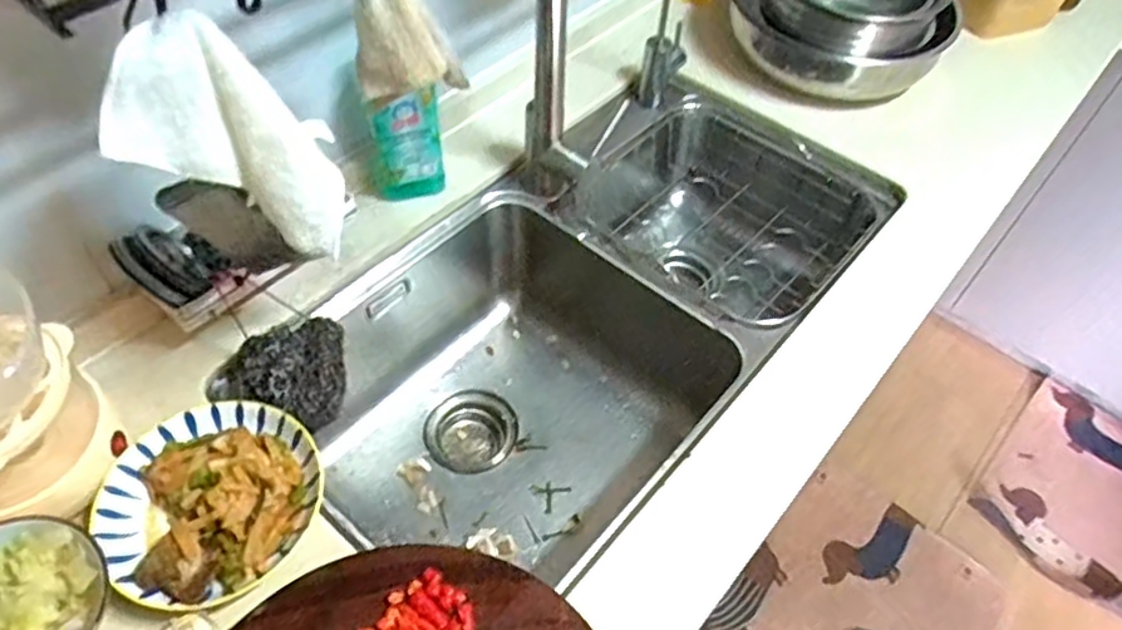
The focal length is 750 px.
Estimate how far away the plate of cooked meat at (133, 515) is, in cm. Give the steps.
Edge pixels: (90, 505), (321, 505)
Real size ~ 18.8 cm
Size in pixels = 321 - 90 = 231 px
Depth = focal length * real size / size in pixels = 750 * 18.8 / 231 = 61.0 cm
